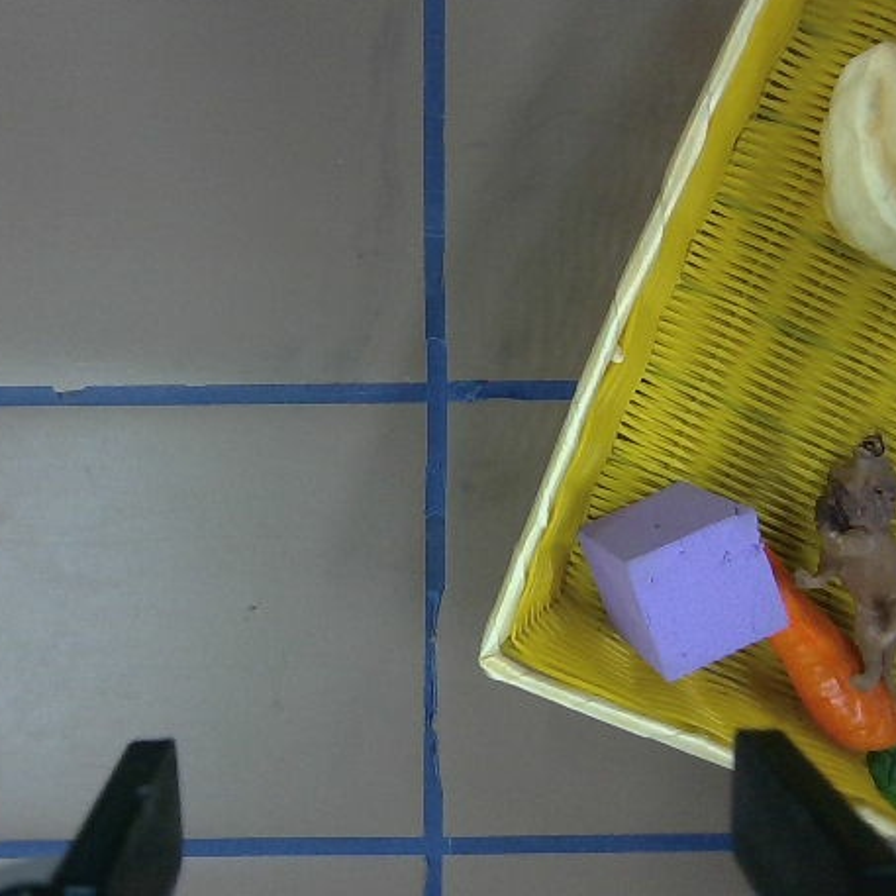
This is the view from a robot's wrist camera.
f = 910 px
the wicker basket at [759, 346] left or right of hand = Right.
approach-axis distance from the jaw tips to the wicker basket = 12 in.
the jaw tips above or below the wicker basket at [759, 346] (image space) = Below.
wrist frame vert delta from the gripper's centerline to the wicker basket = Up by 3 in.
